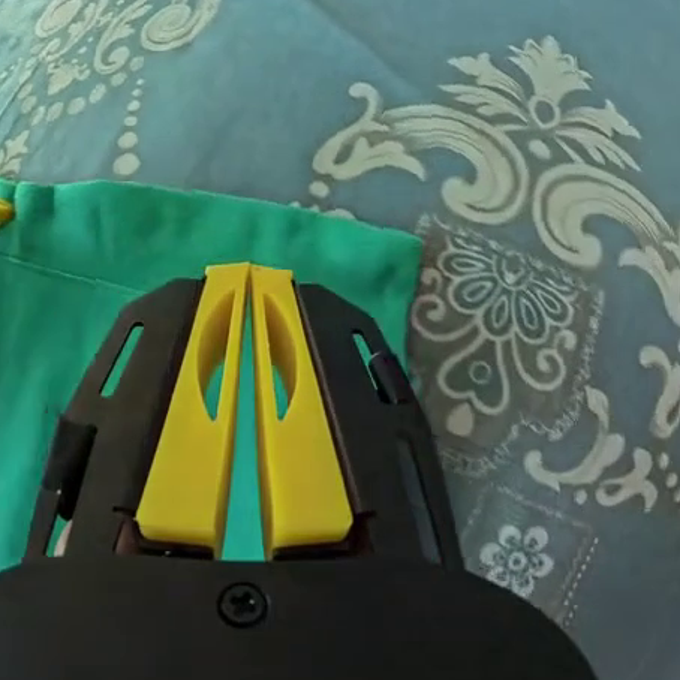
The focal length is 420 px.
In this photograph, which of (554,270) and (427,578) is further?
(554,270)

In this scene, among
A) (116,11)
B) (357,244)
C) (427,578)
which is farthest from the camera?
(116,11)

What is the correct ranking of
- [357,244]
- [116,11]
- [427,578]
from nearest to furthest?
[427,578]
[357,244]
[116,11]

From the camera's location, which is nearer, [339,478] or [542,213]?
[339,478]

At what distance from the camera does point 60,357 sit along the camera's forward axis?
0.675ft

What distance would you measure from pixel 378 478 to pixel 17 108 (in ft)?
1.38

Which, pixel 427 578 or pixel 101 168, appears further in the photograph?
pixel 101 168

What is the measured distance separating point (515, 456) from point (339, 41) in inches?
10.86

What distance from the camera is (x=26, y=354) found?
0.21m

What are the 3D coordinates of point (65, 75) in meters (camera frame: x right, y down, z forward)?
(-0.233, -0.232, 0.265)

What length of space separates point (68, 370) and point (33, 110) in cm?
25.2

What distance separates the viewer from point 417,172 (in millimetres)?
227

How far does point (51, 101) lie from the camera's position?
0.26m

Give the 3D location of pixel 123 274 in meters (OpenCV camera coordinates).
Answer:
(-0.122, -0.036, 0.215)

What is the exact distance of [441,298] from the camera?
0.21 m

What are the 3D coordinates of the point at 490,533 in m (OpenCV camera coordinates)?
(0.075, 0.093, 0.192)

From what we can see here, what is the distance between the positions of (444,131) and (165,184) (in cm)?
17.6

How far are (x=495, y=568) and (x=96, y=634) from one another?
19.6 cm

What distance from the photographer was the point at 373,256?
20.5cm

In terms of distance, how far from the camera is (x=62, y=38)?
0.28 meters

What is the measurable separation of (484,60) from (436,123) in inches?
2.68

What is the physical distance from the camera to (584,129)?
0.23 m

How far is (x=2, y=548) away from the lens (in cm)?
18.9
